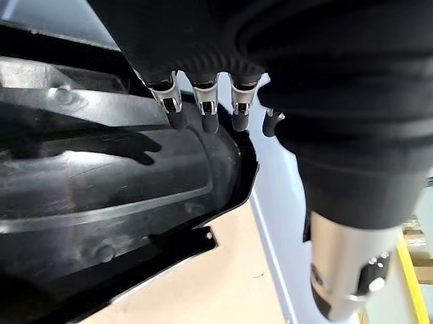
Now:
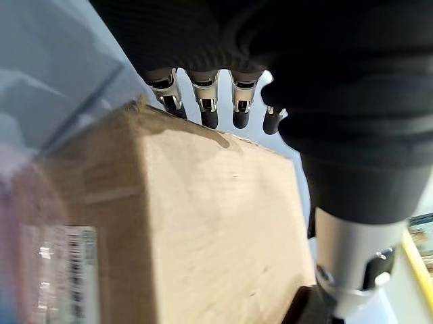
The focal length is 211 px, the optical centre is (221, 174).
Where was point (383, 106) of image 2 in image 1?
on the gripper
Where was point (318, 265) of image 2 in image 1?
on the gripper
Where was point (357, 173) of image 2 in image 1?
on the gripper
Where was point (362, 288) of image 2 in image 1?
on the gripper
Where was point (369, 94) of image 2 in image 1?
on the gripper
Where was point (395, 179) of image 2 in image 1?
on the gripper
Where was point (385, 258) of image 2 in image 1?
on the gripper
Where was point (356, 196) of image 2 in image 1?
on the gripper
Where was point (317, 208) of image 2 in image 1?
on the gripper
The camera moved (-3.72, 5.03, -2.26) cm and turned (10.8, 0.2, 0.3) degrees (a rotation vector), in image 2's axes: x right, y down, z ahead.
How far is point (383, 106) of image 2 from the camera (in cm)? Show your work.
In image 1: it moves with the camera, so can't triangulate
Depth by eye ≈ 5.2 cm
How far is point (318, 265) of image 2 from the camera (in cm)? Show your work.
In image 1: it moves with the camera, so can't triangulate
Depth by eye ≈ 8.7 cm
